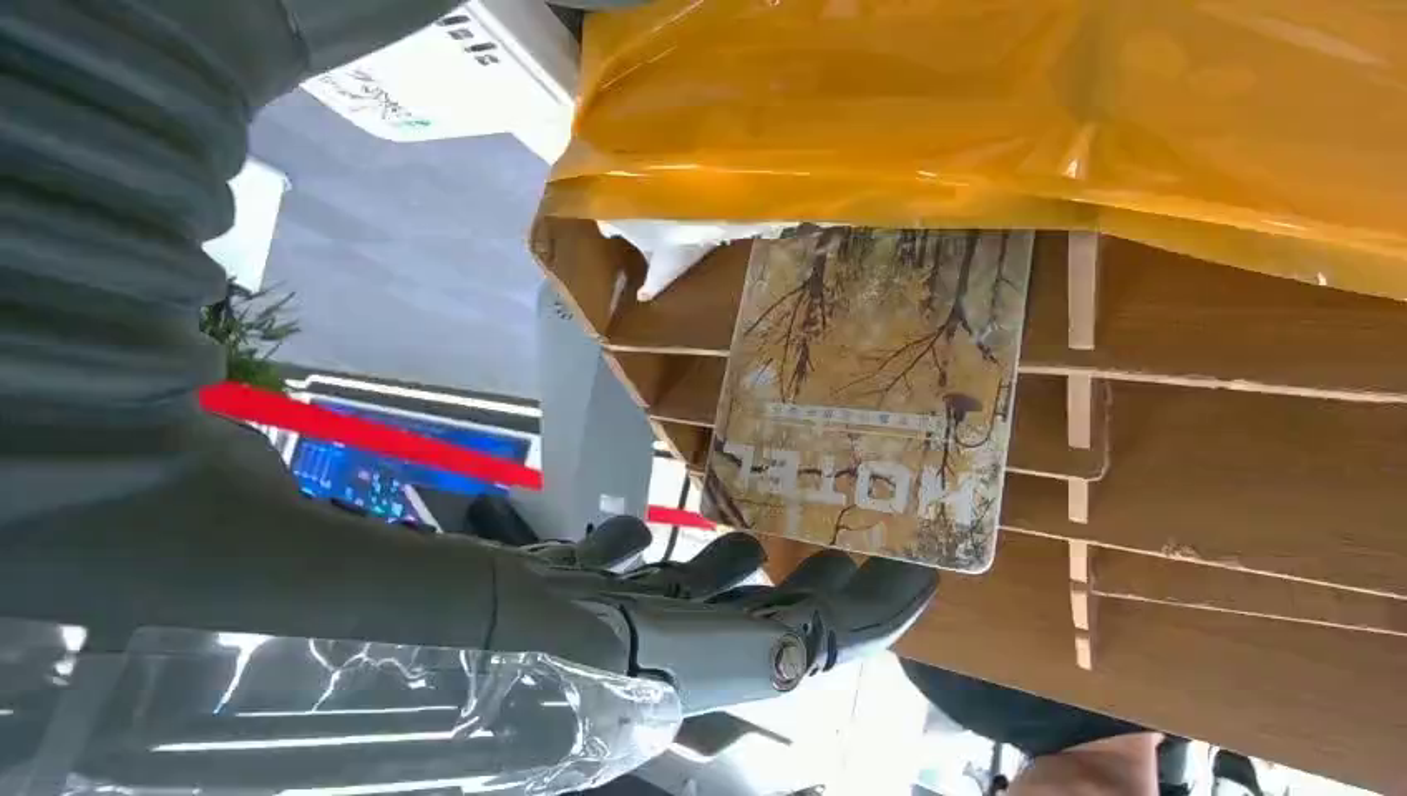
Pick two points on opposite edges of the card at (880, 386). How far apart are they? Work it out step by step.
Real size ≈ 5.1 cm
Endpoints: (727, 367), (1013, 404)
Size in pixels = √((1013 − 727)² + (404 − 367)²) = 288 px
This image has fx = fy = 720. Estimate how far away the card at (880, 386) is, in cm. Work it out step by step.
Distance from the camera = focal length × real size / size in pixels = 720 × 5.1 / 288 = 12.7 cm
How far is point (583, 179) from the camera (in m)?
0.14
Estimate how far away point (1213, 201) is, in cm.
8.3
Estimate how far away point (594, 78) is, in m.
0.15
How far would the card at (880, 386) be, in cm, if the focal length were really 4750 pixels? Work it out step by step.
Distance from the camera = focal length × real size / size in pixels = 4750 × 5.1 / 288 = 84.1 cm
